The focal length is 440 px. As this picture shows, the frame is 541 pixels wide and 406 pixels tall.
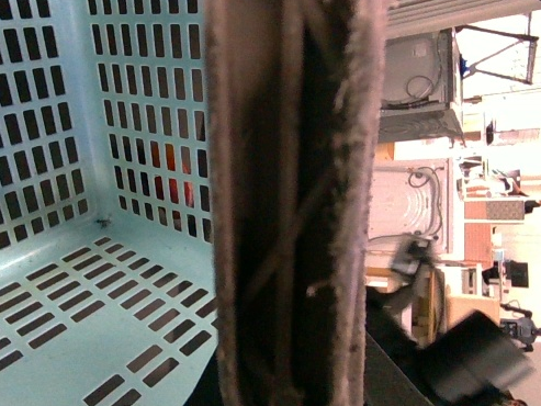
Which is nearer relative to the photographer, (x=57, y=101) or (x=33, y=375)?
(x=33, y=375)

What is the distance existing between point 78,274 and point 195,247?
9.0 centimetres

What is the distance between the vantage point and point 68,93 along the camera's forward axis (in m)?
0.317

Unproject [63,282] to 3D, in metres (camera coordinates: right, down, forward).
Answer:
(-0.151, 0.058, 0.310)

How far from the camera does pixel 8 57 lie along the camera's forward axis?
0.277 metres

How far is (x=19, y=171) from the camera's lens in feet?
1.007

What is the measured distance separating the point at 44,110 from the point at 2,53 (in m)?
0.047

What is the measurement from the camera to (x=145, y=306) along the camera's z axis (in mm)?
295

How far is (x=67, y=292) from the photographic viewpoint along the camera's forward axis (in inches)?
11.88

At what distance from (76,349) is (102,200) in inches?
5.50

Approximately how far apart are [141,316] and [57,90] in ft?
0.570

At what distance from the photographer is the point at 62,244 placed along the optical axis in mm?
345

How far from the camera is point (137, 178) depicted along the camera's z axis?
33.7cm

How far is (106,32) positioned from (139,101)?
0.051m

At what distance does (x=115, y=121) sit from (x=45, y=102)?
50 mm

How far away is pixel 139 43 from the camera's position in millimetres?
284

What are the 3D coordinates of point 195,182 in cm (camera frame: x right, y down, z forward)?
(-5.3, -1.4, 30.6)

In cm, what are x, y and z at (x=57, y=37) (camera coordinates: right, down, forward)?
(-14.9, -11.6, 29.8)

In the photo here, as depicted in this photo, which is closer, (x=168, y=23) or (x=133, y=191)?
(x=168, y=23)

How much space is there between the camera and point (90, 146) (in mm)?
346
